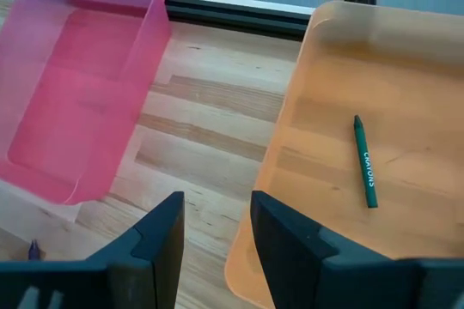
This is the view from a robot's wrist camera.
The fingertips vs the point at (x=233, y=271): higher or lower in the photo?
higher
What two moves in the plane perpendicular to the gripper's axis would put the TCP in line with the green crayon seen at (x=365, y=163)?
0.149m right, 0.042m down
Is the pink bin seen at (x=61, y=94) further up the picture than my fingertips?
yes
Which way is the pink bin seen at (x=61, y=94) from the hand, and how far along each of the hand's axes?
0.187m left, 0.001m up, 0.278m forward
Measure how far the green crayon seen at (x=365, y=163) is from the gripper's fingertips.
0.211m
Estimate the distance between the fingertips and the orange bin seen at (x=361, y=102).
0.240m
